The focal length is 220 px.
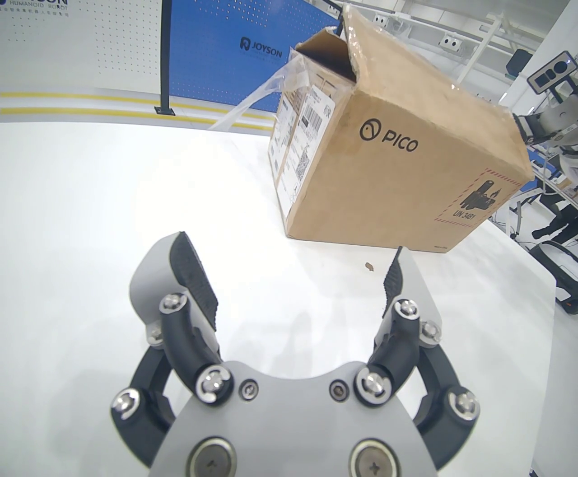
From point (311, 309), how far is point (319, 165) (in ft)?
0.455

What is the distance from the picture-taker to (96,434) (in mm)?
106

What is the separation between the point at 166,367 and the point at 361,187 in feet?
0.727

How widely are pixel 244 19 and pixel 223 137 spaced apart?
75.54 inches

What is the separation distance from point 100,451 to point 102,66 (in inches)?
84.30

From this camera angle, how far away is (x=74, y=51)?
1191 mm

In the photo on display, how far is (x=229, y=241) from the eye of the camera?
0.236 meters

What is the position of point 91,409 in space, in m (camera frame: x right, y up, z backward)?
(-0.117, -0.099, -0.113)

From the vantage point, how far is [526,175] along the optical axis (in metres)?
0.262

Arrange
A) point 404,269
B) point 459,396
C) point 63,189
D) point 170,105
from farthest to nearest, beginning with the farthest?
point 170,105 → point 63,189 → point 404,269 → point 459,396

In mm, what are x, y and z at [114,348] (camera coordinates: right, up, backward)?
(-120, -74, -137)

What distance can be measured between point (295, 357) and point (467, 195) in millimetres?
287

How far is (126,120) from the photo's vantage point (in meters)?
1.446

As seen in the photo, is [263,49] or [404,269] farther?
[263,49]

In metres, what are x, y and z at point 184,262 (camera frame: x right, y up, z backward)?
(-0.049, -0.010, -0.095)

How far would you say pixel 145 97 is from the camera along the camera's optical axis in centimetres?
160.7

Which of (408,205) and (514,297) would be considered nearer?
(408,205)

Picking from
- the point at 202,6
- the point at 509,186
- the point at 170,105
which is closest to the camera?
the point at 509,186

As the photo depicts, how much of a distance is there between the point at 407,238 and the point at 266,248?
8.22 inches

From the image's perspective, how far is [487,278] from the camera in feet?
1.185

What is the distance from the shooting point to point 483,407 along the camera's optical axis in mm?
189

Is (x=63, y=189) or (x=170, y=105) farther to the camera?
(x=170, y=105)

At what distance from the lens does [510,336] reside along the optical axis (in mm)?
274
